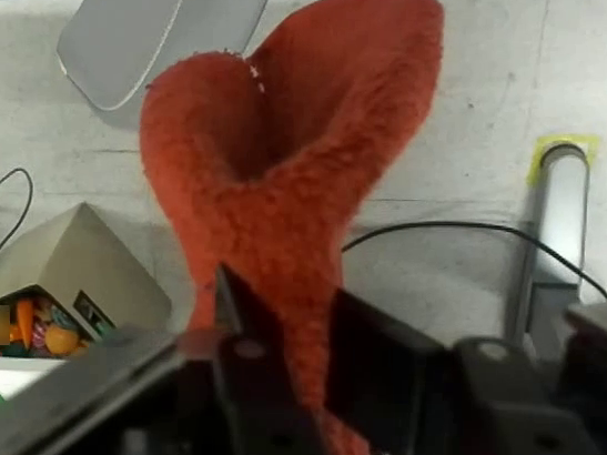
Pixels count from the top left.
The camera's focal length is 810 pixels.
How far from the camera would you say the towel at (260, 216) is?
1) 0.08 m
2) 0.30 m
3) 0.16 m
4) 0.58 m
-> 3
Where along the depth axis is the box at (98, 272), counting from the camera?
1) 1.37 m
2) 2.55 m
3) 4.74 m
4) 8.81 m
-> 1
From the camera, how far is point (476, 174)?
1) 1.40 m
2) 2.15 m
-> 1
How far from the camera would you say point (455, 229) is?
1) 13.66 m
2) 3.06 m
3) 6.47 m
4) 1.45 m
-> 4
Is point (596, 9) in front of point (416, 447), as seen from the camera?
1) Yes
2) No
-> 2
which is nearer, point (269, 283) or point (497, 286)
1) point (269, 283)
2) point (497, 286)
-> 1
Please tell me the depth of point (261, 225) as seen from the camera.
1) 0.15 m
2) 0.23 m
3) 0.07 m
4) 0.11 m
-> 1
